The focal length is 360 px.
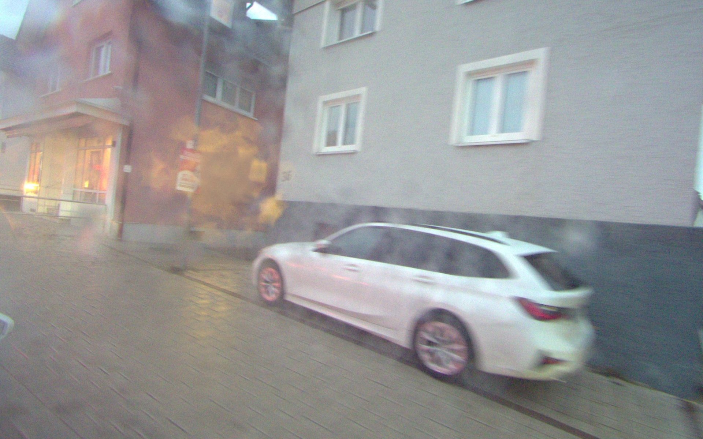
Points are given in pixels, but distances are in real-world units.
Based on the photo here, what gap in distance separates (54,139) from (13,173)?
7.54 m

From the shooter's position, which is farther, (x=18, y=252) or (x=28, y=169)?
(x=28, y=169)

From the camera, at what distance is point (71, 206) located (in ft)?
40.3

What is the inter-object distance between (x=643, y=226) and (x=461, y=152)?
2.62 m

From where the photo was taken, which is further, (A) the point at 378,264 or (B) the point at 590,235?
(B) the point at 590,235

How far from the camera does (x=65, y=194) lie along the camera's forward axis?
39.9ft

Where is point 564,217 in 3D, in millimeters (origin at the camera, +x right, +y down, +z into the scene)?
(2848, -149, 4878)

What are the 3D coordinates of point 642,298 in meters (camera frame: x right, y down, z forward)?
(3.39, 0.78, 4.24)

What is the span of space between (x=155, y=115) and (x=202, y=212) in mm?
3389

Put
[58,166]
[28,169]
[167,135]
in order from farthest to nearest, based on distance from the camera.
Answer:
[28,169] > [58,166] > [167,135]

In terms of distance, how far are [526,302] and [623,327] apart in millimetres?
2145

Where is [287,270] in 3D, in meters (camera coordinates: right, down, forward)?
(-0.92, 0.56, 5.11)

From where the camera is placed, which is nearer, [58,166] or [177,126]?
[177,126]

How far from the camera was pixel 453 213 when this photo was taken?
19.3 feet

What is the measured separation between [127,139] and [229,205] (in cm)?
405

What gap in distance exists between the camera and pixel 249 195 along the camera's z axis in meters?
14.6

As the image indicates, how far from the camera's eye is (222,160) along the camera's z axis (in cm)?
1352

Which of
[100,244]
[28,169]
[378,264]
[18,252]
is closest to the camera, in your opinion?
[378,264]

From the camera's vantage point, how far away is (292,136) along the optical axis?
8.72 m

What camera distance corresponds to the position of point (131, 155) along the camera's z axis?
10.9m

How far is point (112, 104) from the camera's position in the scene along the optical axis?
10423 millimetres

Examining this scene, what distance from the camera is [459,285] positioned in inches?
138

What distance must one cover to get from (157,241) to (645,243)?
1236 centimetres
